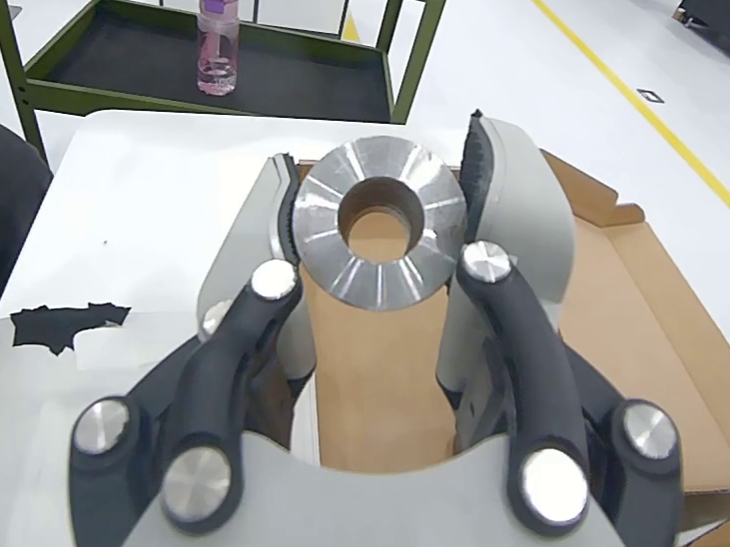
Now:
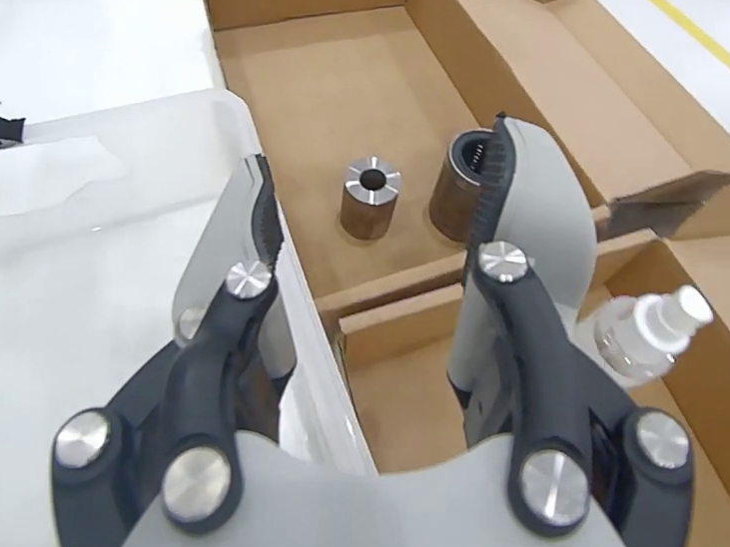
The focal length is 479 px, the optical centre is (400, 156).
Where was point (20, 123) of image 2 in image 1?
[125, 310]
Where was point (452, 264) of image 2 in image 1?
hidden
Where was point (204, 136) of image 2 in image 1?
hidden
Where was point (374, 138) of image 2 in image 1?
[416, 350]
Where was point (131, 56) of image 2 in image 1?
[224, 219]
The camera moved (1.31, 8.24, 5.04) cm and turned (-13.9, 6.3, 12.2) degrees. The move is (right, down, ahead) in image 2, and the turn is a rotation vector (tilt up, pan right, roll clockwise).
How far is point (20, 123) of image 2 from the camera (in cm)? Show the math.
Match in image 1: (125, 310)
Lens distortion: too large to triangulate
Estimated depth: about 25.0 cm
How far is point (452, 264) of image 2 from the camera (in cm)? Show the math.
Match in image 1: hidden, so can't triangulate
Estimated depth: about 27.5 cm
